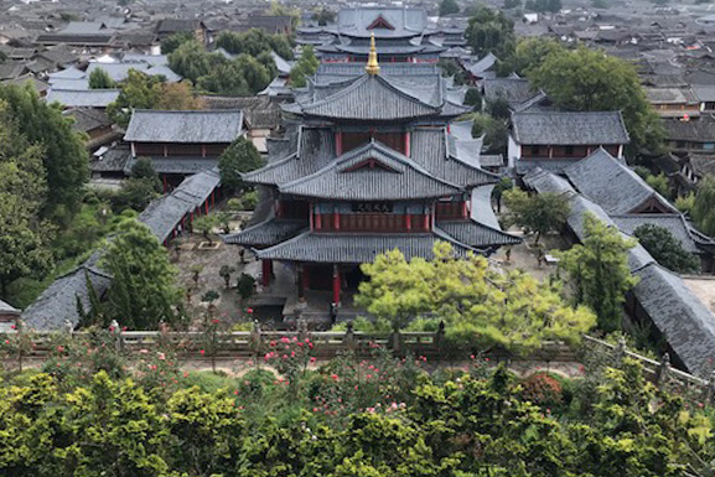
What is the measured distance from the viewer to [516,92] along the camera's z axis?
68.4 meters

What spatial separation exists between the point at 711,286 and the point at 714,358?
10.9 meters

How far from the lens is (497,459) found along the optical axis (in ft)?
42.0

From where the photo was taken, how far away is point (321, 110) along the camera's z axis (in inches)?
1174

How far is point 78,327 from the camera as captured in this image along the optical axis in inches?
1067

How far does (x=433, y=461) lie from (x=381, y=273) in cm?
1128

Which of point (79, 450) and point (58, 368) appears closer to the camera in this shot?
point (79, 450)

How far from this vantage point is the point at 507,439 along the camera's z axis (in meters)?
12.8

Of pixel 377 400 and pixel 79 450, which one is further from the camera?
pixel 377 400

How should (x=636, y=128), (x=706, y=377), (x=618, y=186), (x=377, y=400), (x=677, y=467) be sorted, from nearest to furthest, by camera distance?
(x=677, y=467)
(x=377, y=400)
(x=706, y=377)
(x=618, y=186)
(x=636, y=128)

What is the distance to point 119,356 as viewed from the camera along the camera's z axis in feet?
62.2

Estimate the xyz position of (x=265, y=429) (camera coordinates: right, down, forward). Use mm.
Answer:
(-1692, 3531, 13301)

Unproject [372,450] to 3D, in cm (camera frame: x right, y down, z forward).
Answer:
(26, 363, 1221)

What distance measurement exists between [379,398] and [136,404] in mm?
6222

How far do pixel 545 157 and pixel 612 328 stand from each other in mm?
27141

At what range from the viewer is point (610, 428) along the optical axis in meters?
13.2

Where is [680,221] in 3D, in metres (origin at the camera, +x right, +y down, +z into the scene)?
(17.70, -0.96, 38.62)

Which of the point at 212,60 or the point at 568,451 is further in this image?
the point at 212,60

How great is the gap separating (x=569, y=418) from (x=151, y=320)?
47.5ft

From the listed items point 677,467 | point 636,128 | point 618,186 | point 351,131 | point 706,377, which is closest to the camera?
point 677,467

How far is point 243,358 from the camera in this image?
70.8 ft

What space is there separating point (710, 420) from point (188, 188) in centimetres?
3429

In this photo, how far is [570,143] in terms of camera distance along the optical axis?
1979 inches
